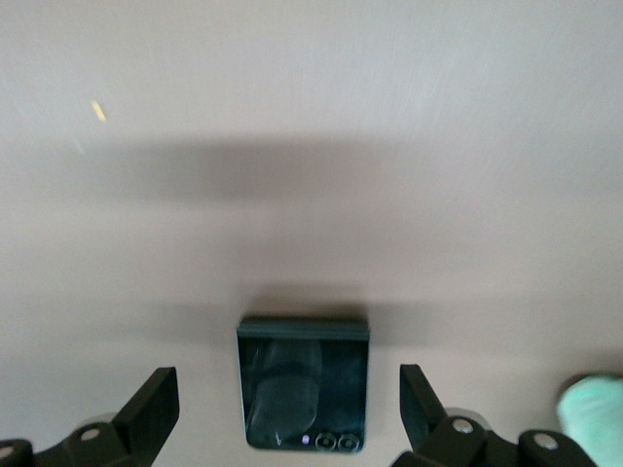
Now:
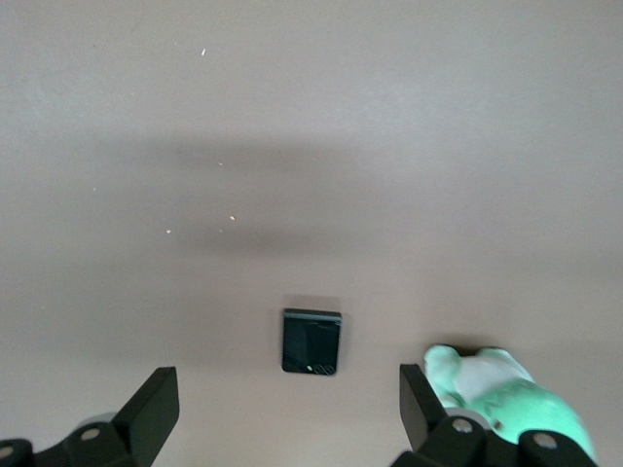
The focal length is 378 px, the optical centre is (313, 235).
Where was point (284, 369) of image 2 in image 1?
[251, 442]
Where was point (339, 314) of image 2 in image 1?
[365, 326]
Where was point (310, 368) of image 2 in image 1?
[306, 439]
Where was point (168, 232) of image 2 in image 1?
out of view
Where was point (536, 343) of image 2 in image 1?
out of view
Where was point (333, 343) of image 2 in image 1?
[354, 389]
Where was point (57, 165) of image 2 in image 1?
out of view
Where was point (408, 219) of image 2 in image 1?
[529, 75]
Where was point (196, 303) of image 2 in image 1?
[53, 313]
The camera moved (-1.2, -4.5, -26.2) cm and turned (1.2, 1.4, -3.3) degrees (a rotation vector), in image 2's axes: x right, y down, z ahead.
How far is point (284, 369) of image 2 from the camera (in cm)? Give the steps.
Match in image 1: (251, 442)
Lens distortion: small
With the camera's turn undone = (251, 442) rotated by (-1.2, -1.4, 3.3) degrees = (228, 449)
Parallax in y = 449 − 369 = 80 px
Pixels from centre = 449 − 235 = 214 px
Depth = (focal length × move down − pixels from centre × move ahead) / parallax = (378 × (-4.5) − 214 × (-26.2)) / 80 = (-1701 − (-5606.8)) / 80 = 3905.8 / 80 = 48.8 cm
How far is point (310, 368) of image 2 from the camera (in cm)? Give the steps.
Match in image 1: (306, 439)
Lens distortion: small
With the camera's turn undone = (306, 439) rotated by (-1.2, -1.4, 3.3) degrees = (285, 449)
Parallax in y = 449 − 368 = 81 px
Pixels from centre = 449 − 235 = 214 px
Depth = (focal length × move down − pixels from centre × move ahead) / parallax = (378 × (-4.5) − 214 × (-26.2)) / 81 = (-1701 − (-5606.8)) / 81 = 3905.8 / 81 = 48.2 cm
